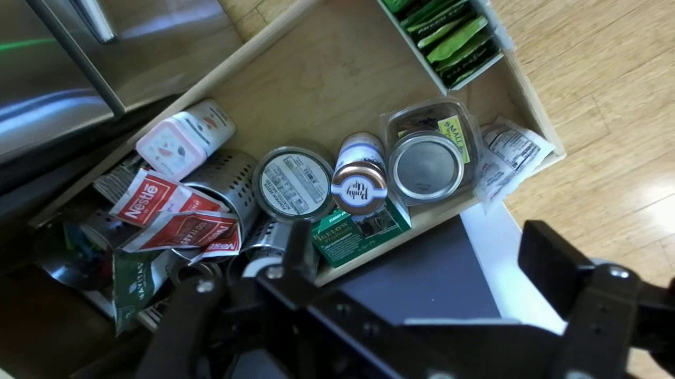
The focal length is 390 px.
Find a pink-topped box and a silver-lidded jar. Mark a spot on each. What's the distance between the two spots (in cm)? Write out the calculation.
Pink-topped box: pixel (181, 139), depth ≈ 45.1 cm
Silver-lidded jar: pixel (427, 166), depth ≈ 44.8 cm
Gap in the image plane ≈ 28.8 cm
Depth gap = 45.1 - 44.8 = 0.3 cm
Distance = √(gap in the image plane² + depth gap²) = √(28.8² + 0.3²) = 28.8 cm
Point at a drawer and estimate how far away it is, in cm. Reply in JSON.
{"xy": [316, 79], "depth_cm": 54.0}
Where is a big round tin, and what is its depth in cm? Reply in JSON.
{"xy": [295, 182], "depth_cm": 53.4}
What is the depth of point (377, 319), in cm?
8.8
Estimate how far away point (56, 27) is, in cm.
45.2
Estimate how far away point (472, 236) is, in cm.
51.3
